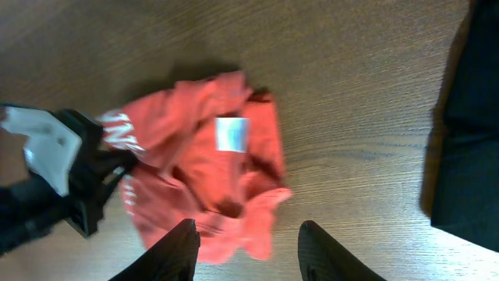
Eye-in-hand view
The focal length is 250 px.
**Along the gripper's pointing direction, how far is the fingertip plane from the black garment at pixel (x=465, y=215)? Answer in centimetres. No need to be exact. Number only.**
10

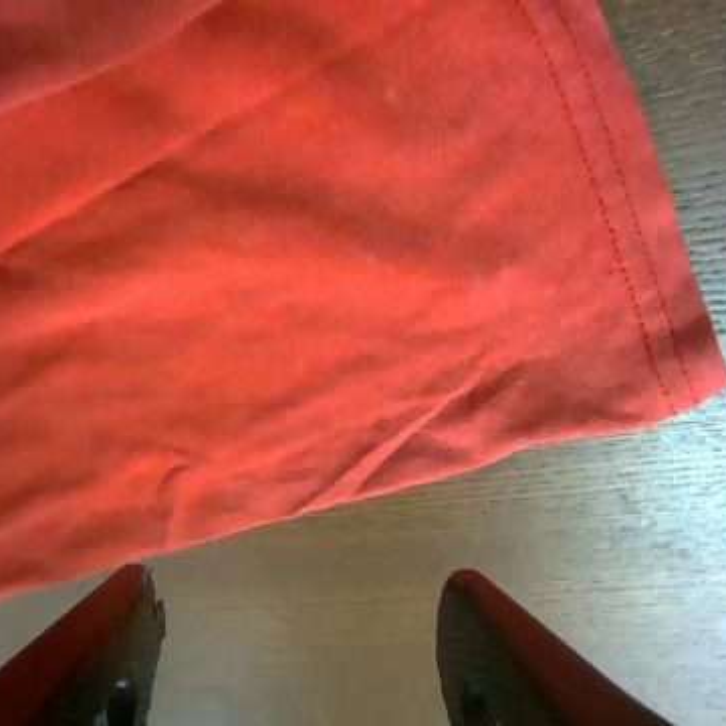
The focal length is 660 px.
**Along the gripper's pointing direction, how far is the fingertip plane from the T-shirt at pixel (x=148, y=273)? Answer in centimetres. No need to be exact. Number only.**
11

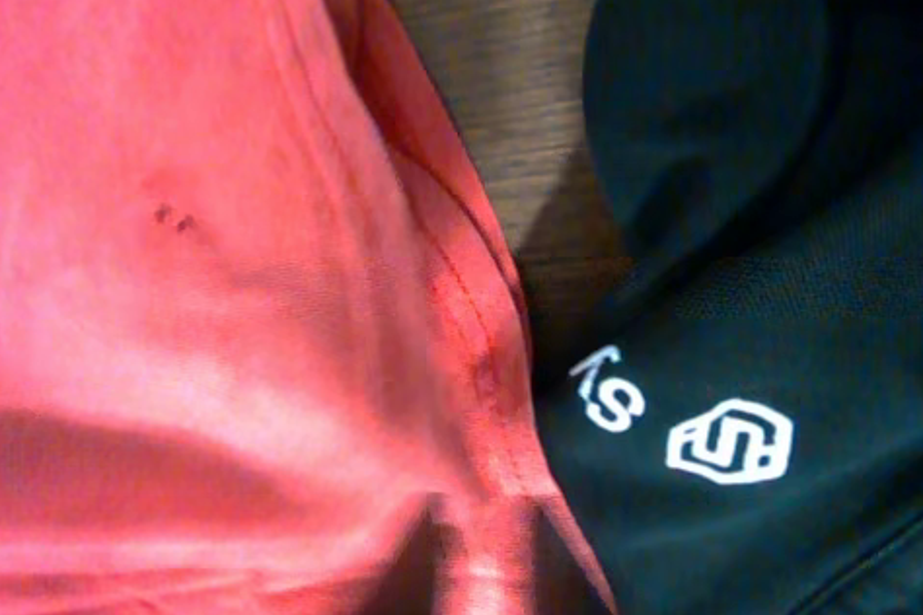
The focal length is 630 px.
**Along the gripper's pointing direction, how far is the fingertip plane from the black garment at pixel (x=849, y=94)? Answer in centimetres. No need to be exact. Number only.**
3

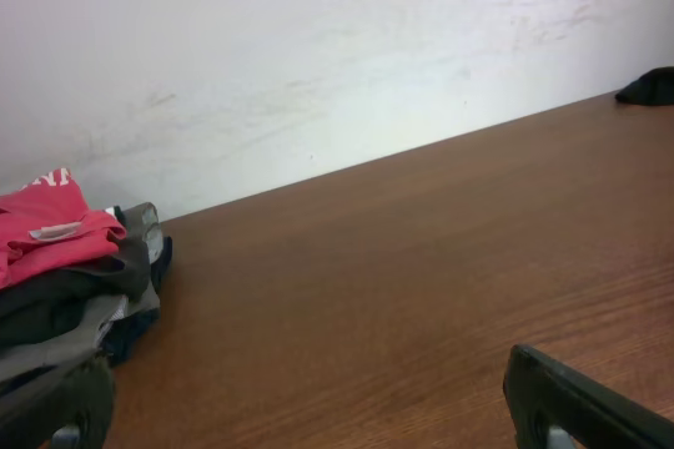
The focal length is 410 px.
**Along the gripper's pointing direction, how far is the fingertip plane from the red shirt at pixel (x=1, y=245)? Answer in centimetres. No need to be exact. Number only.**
23

